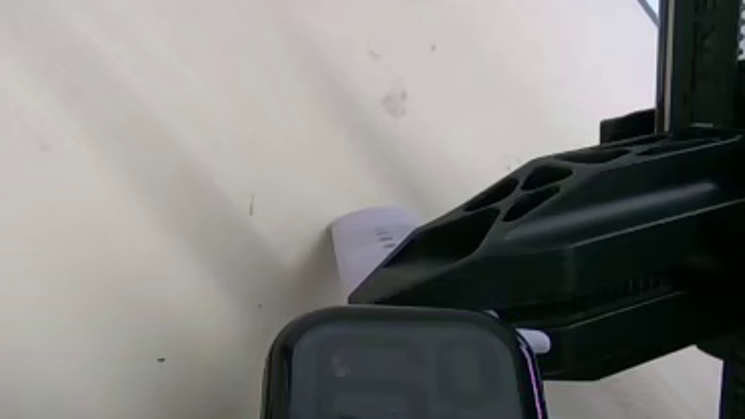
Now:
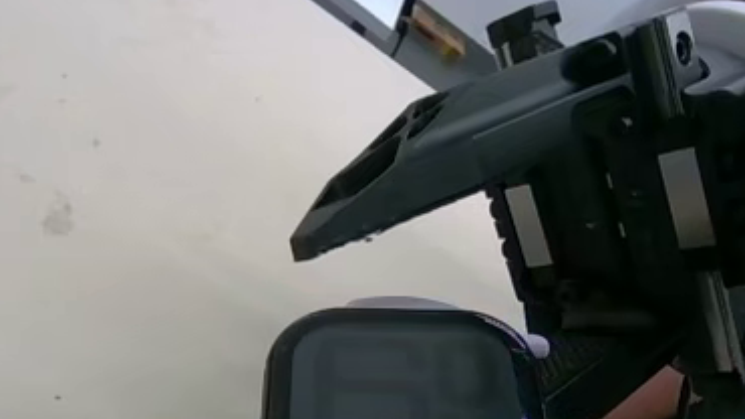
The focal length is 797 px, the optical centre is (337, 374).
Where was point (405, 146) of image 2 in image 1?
moved
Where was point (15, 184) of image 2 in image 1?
[366, 57]
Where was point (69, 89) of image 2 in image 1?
out of view
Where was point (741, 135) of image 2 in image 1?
moved
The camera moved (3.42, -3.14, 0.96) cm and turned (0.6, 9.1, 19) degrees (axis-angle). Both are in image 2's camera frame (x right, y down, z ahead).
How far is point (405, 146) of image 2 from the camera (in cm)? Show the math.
Same point in image 1: it moved, so can't triangulate
Depth ≈ 12.9 cm
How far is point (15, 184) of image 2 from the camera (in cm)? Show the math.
Same point in image 1: (366, 57)
Lens distortion: small
Without the rotation = (366, 57) rotated by (-0.6, -9.1, -19) degrees = (136, 90)
Shift in x = 136 - 15 = 121 px
Pixels from centre = 136 - 337 = -201 px
Depth = (focal length × move right - pixels from centre × move ahead) / shift = (797 × 3.42 - (-201) × 0.96) / 121 = (2725.74 - (-192.96)) / 121 = 2918.7 / 121 = 24.1 cm
